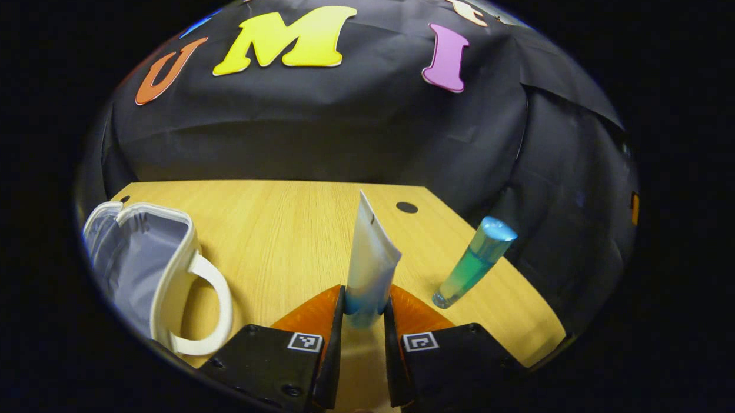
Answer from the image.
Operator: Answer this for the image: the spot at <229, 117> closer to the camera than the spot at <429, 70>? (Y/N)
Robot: Y
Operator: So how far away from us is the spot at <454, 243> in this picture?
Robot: about 33.9 cm
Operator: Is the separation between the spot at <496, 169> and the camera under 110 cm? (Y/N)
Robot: Y
